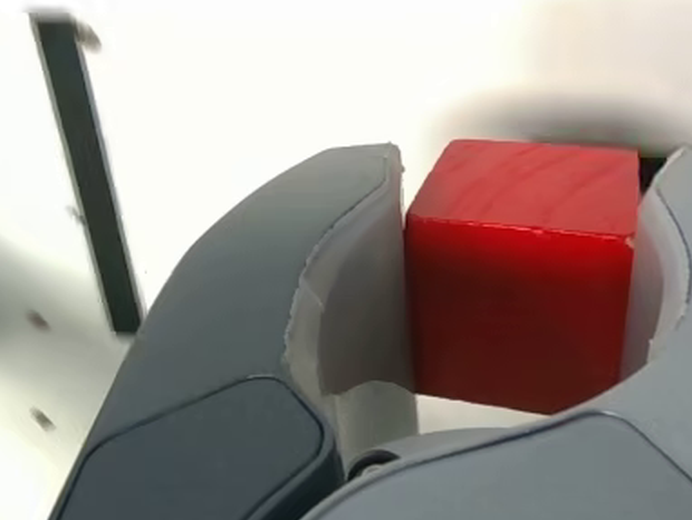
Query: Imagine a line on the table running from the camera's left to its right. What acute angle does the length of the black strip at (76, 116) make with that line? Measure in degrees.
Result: 85
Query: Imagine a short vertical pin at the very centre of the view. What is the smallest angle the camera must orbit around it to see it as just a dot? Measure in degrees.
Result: 34
